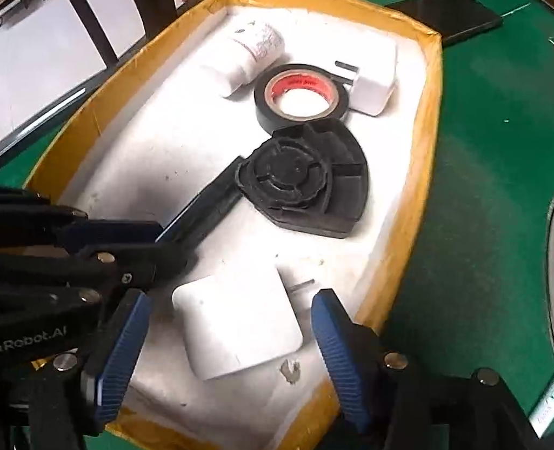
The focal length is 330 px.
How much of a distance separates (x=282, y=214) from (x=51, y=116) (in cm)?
21.4

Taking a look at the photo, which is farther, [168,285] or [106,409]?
[168,285]

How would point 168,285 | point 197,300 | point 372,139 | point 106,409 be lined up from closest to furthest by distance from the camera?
1. point 106,409
2. point 197,300
3. point 168,285
4. point 372,139

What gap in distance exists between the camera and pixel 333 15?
212 millimetres

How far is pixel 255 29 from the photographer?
0.638 feet

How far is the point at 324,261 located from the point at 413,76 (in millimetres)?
153

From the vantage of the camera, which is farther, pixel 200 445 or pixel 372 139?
pixel 372 139

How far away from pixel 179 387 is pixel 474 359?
152 mm

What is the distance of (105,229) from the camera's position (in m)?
0.143

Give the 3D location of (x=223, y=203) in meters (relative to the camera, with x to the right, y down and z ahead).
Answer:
(-0.028, -0.011, 0.173)

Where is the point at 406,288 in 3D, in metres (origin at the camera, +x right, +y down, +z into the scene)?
(0.068, 0.033, 0.163)

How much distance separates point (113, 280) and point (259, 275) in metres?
0.062

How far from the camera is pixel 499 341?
0.482 feet

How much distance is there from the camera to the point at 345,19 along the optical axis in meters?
0.211

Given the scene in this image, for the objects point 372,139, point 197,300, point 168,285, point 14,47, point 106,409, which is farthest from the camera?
point 14,47

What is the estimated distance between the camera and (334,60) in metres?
0.192

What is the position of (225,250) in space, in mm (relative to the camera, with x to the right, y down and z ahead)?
(-27, 14, 172)

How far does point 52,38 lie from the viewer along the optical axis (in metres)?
1.656

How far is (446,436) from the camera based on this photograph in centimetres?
12.9

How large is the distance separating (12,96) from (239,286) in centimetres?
211.8

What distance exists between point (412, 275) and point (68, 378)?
0.524 ft

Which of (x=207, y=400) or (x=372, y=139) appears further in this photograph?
(x=372, y=139)

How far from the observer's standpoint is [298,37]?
23.3 centimetres
